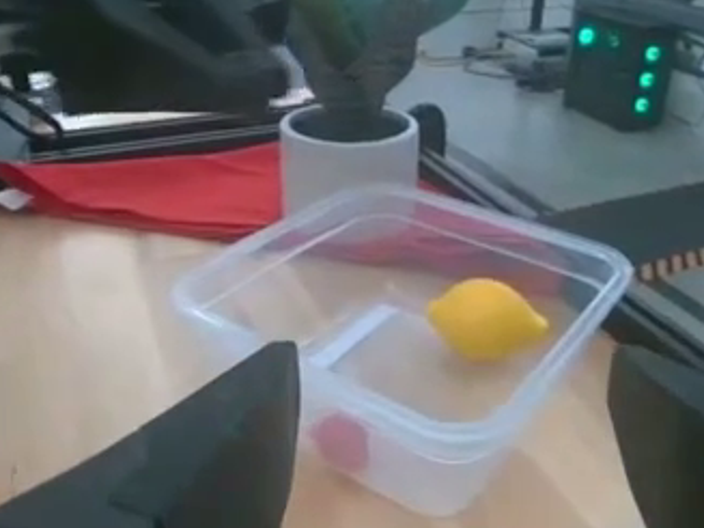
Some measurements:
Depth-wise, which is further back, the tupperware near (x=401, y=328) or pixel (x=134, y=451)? The tupperware near (x=401, y=328) lies farther out.
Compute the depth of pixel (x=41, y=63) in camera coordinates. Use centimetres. About 27.6 cm from the camera.
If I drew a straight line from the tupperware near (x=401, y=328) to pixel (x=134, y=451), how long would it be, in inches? That's roughly 13.3 in.
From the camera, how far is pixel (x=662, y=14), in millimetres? 3099 mm from the camera.
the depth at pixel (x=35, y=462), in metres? Looks like 0.320 m.
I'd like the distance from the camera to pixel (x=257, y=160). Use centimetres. Looks like 61.2 cm.
